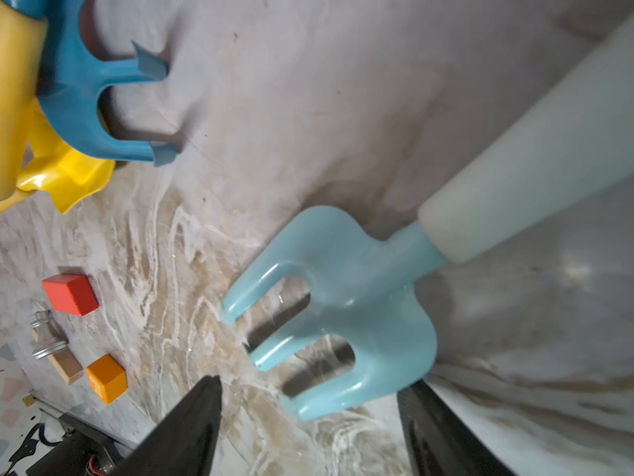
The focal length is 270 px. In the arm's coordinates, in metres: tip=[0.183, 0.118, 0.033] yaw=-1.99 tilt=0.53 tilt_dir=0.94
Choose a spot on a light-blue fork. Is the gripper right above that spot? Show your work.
Light-blue fork: at (348, 313)
Where the gripper would land: (339, 346)
Gap right in the image ~ 0.006 m
Gap up in the image ~ 0.025 m
Image right, in the arm's axes = (cos(yaw), sin(yaw)) = (cos(-1.99), sin(-1.99)) = (-0.407, -0.913)
Image up, in the arm's axes = (-sin(yaw), cos(yaw)) = (0.913, -0.407)
Move = gap right * image right + gap up * image up = 0.006 * (-0.407, -0.913) + 0.025 * (0.913, -0.407) = (0.020, -0.016) m
Target = tip + move = (0.183, 0.118) + (0.020, -0.016) = (0.203, 0.102) m
Length of the move = sqrt(0.020**2 + (-0.016)**2) = 0.026 m
Lined up (within 0.02 m)? 0.026 >= 0.02, so no
